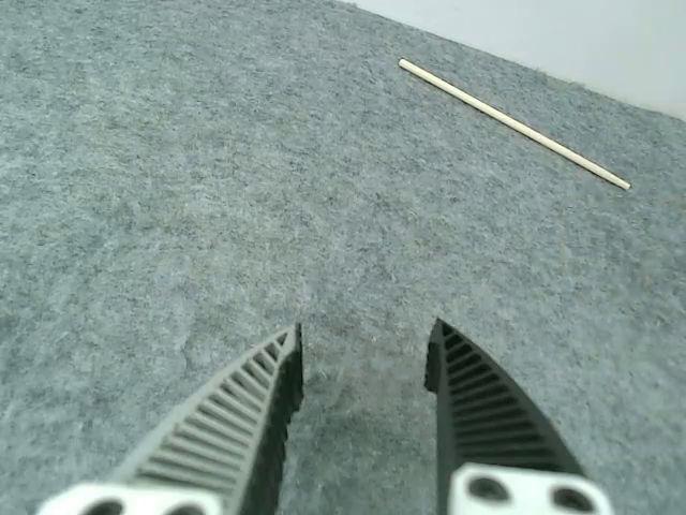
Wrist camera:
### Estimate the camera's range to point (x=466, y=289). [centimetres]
That's 25.8 centimetres.

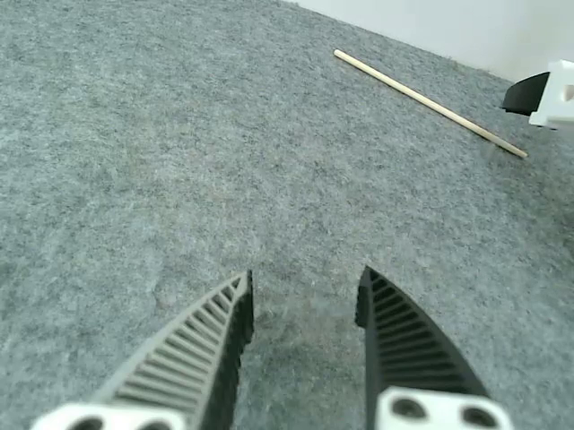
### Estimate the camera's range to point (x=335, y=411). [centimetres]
That's 18.7 centimetres.

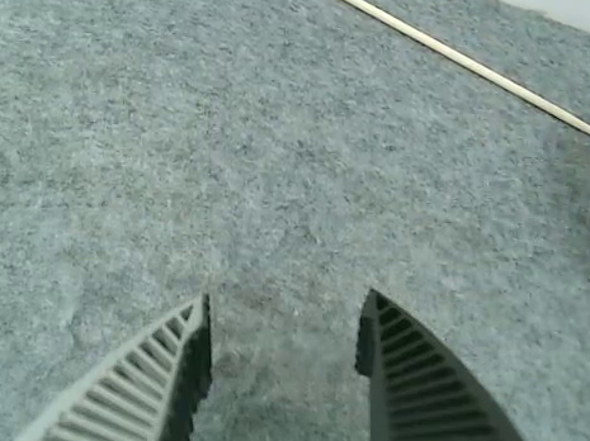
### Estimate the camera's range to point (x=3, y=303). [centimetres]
That's 18.6 centimetres.

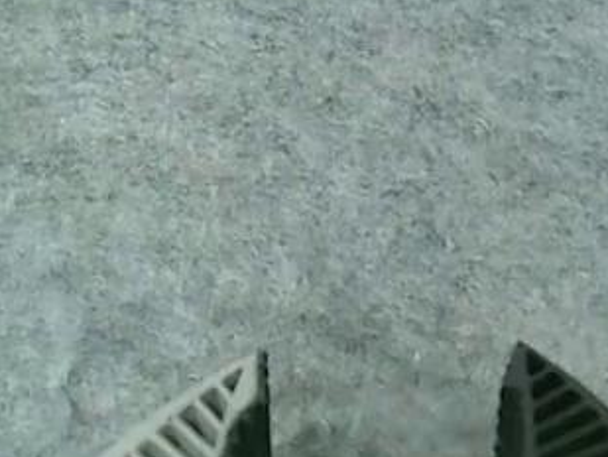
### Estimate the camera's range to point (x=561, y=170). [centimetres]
That's 27.0 centimetres.

